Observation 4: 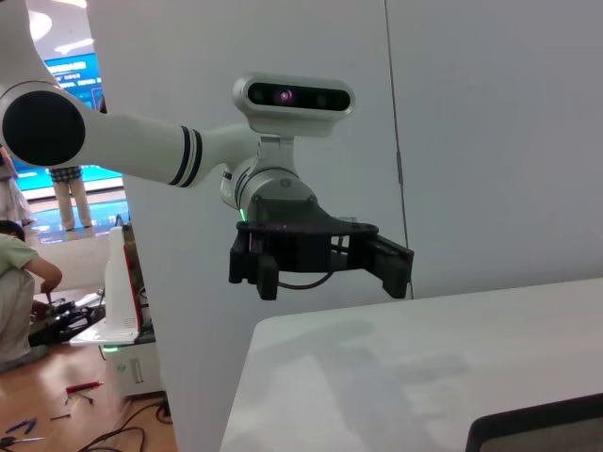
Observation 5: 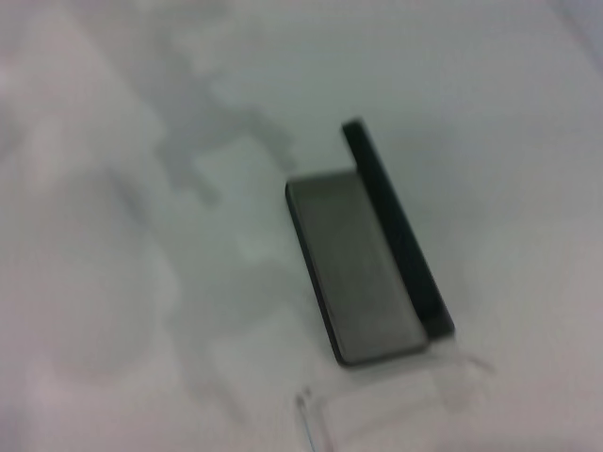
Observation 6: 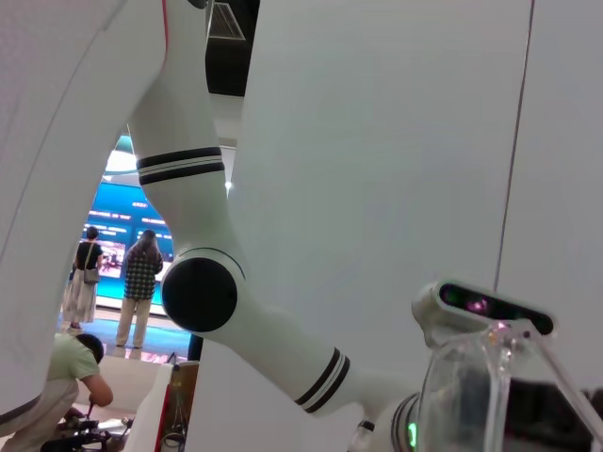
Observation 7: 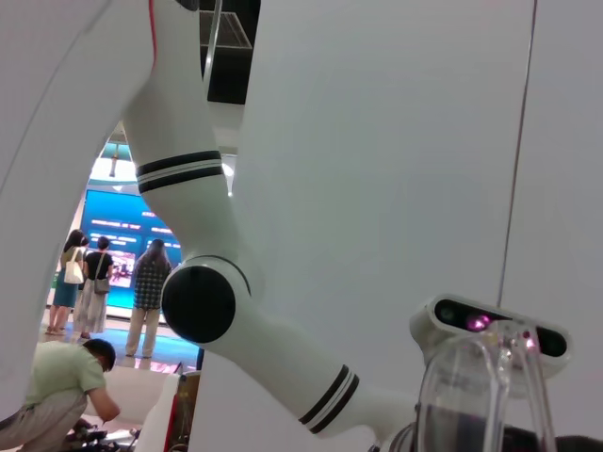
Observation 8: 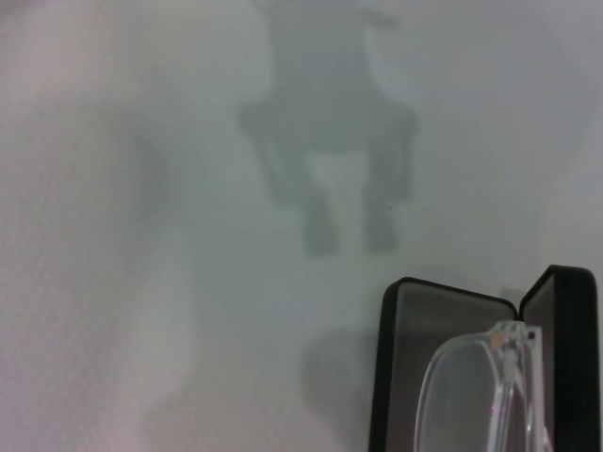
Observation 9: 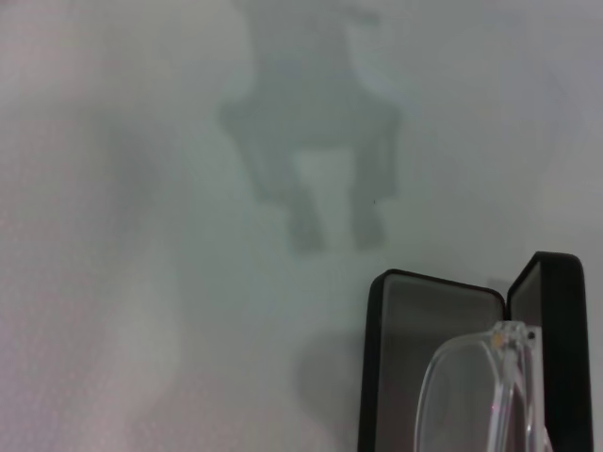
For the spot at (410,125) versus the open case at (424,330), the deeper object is the spot at (410,125).
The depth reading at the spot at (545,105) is 0.356 metres.
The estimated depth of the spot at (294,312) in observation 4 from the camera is 0.820 metres.
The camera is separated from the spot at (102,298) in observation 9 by 0.242 metres.
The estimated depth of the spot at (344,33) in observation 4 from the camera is 0.726 metres.
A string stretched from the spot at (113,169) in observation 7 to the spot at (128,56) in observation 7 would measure 5.740 metres.
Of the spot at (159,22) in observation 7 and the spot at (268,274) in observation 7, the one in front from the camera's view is the spot at (159,22) in observation 7.
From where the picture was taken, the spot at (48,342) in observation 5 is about 0.390 metres away.
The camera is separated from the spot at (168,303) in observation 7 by 0.435 metres.
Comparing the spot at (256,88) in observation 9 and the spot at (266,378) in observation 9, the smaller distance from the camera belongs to the spot at (266,378) in observation 9.
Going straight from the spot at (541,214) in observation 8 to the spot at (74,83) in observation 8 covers 0.260 metres.
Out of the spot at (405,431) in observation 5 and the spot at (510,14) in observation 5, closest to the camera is the spot at (405,431) in observation 5.
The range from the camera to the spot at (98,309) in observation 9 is 0.240 metres.
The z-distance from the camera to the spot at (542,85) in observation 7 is 0.737 metres.
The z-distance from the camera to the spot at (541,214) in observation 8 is 0.332 metres.
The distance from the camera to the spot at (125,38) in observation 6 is 0.334 metres.
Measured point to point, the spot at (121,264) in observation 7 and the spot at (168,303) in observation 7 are 5.532 metres apart.
